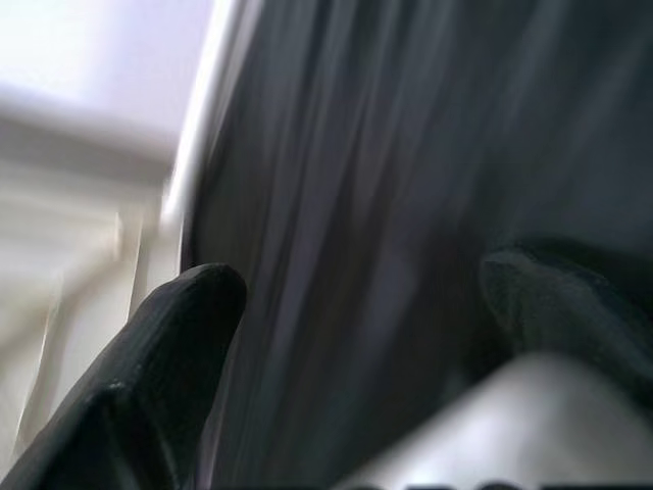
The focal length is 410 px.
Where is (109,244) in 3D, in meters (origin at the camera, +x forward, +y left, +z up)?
(0.552, 0.292, -0.007)

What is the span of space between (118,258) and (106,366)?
540mm

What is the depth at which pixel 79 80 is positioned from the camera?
64.6 cm

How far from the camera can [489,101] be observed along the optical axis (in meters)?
0.11

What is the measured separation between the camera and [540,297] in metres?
0.08

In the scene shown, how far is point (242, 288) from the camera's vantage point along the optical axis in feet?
0.49

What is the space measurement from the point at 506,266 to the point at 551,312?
0.02 meters

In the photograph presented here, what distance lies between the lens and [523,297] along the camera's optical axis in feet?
0.28

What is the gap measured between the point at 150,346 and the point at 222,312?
23 mm

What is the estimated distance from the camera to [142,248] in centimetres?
56.3

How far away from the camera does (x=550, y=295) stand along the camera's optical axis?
0.07m

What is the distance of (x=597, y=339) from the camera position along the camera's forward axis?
65 mm

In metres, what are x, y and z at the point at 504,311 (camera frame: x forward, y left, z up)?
(0.096, -0.042, -0.017)

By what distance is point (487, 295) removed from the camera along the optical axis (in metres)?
0.10

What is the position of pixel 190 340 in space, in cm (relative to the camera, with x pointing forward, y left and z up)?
(7.0, 2.3, -1.7)
